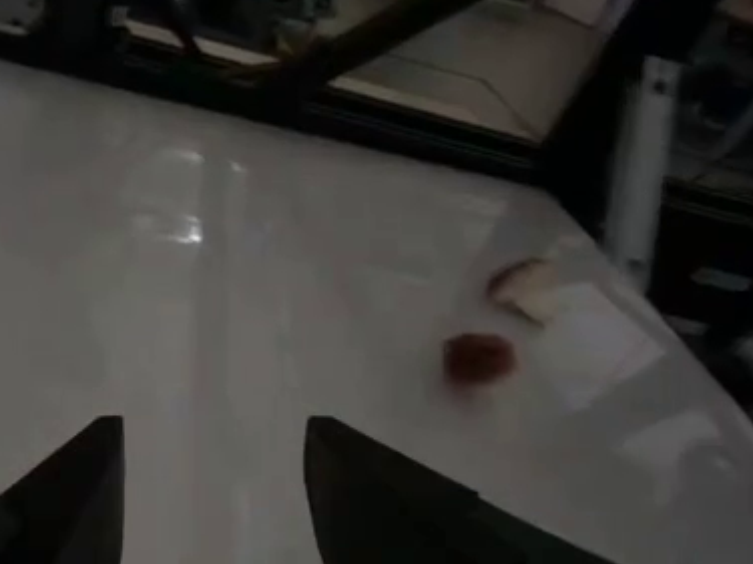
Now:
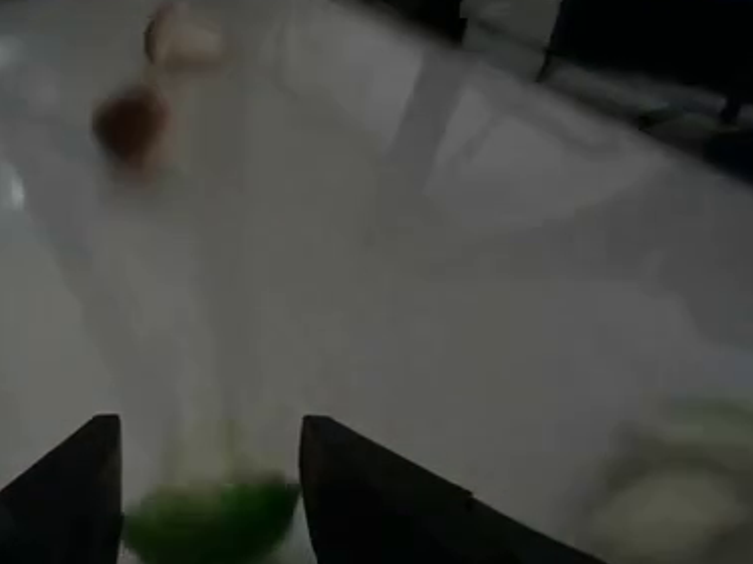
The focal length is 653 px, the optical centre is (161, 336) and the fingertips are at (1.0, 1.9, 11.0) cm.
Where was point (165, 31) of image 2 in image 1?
[523, 280]
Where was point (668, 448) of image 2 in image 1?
out of view
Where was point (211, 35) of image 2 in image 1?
[551, 298]
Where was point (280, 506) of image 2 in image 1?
out of view
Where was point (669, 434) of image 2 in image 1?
out of view
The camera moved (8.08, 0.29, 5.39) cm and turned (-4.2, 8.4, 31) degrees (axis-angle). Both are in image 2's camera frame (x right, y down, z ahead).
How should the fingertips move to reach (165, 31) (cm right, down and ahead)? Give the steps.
Match in image 1: (523, 280)
Lens distortion: small
Without the rotation = (523, 280) rotated by (4.2, -8.4, -31) degrees = (329, 91)
Disparity in x = 329 - 165 = 164 px
Pixels from centre = 329 - 161 = 168 px
Depth = (focal length · move right - pixels from centre · move ahead) / disparity = (653 · 8.08 - 168 · 5.39) / 164 = (5276.24 - 905.52) / 164 = 4370.72 / 164 = 26.7 cm
Right of the camera ≈ 0.2 cm
Down from the camera ≈ -12.6 cm
Offset = (right, down, depth) - fingertips = (0.2, -12.6, 26.7) - (1.0, 1.9, 11.0) = (-0.8, -14.5, 15.7) cm
Between the fingers? no
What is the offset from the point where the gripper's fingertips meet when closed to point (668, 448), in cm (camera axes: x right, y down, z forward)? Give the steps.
Match in image 1: out of view, so can't triangulate
Estimated depth ≈ 11.1 cm
Right of the camera ≈ 8.8 cm
Down from the camera ≈ 1.9 cm
Offset = (right, down, depth) - fingertips = (8.8, 1.9, 11.1) - (1.0, 1.9, 11.0) = (7.8, 0.0, 0.1) cm
Between the fingers? no
